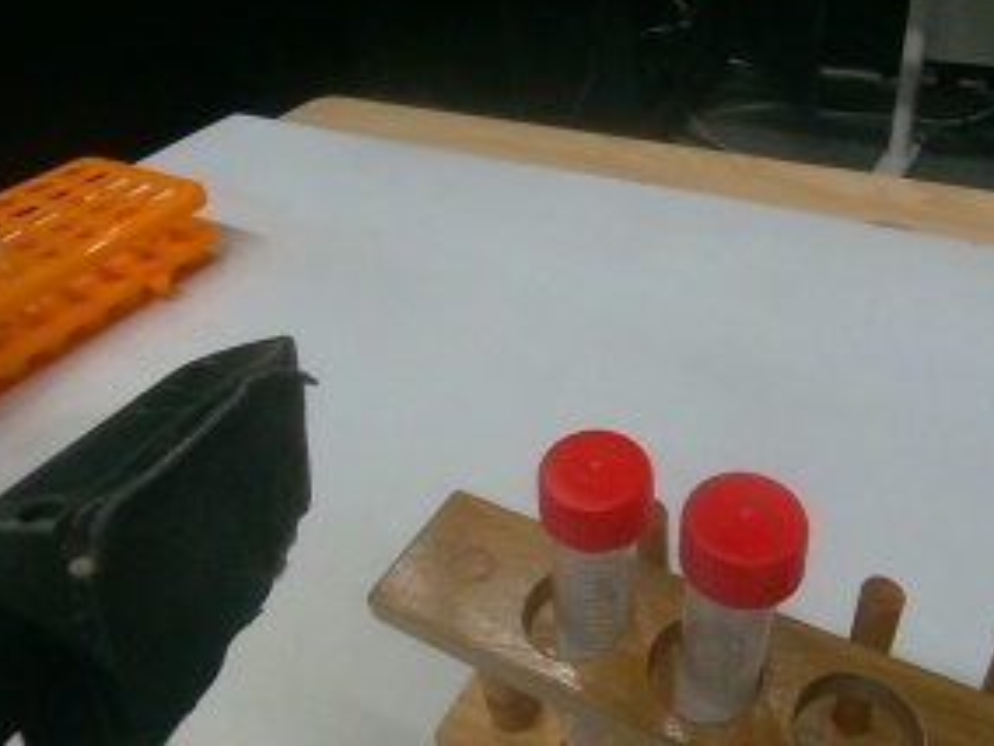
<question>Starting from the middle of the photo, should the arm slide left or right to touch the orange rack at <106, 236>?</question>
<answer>Left</answer>
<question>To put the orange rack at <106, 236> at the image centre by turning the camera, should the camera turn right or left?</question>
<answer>Left</answer>
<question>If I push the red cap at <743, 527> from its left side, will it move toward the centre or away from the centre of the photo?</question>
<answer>Away from the centre</answer>
